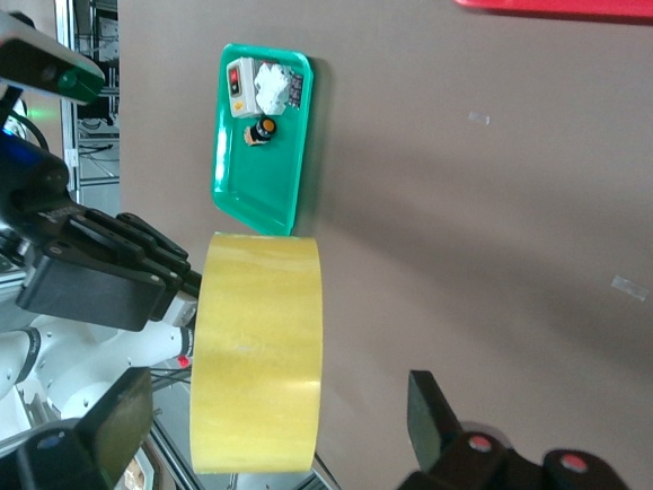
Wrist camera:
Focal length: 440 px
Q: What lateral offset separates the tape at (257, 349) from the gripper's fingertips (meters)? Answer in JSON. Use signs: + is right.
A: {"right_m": -0.011}
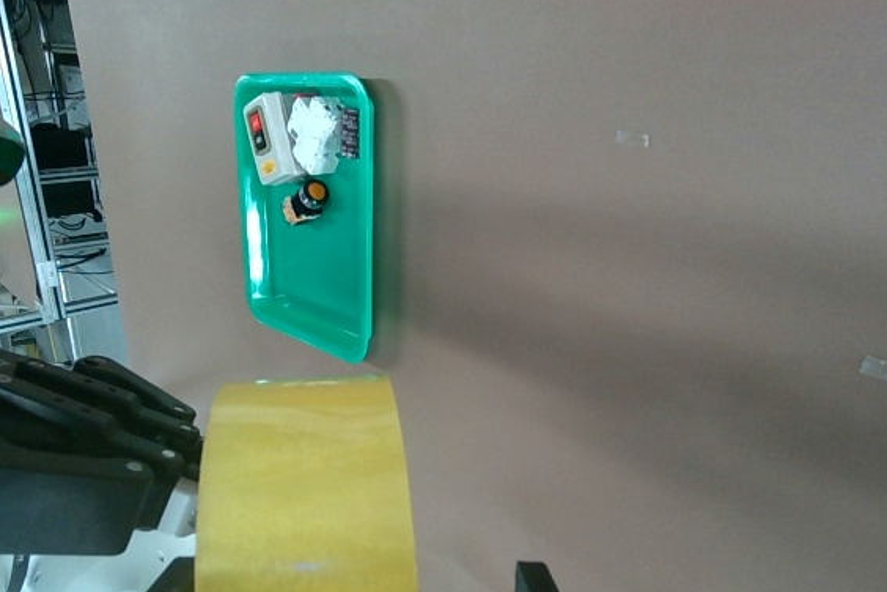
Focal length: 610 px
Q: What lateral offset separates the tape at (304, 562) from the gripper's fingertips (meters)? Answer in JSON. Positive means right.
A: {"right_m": -0.012}
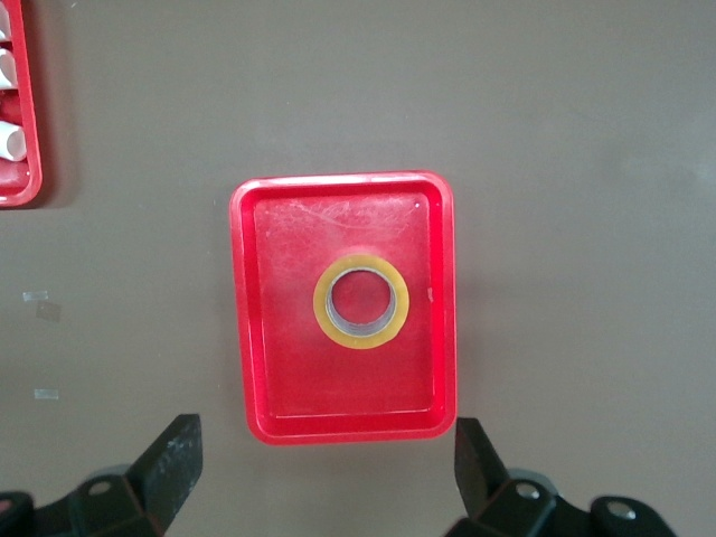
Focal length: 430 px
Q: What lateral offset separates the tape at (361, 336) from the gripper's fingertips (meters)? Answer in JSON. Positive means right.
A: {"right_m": 0.015}
